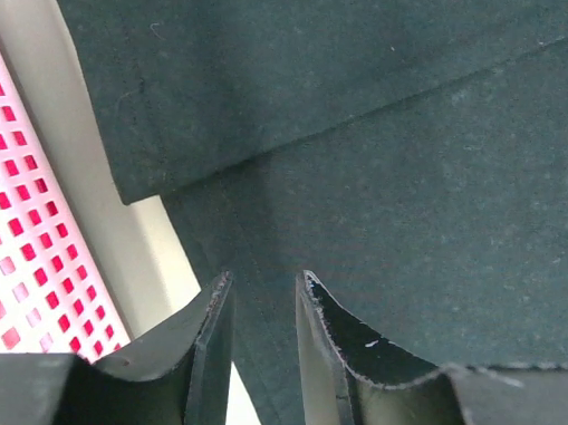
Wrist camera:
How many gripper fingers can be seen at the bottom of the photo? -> Two.
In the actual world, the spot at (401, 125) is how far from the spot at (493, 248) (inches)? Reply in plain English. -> Measured in 3D, the distance from the spot at (401, 125) to the spot at (493, 248) is 2.3 inches.
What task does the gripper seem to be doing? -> It seems to be handling or folding dark fabric.
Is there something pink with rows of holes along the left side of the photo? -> Yes, there is.
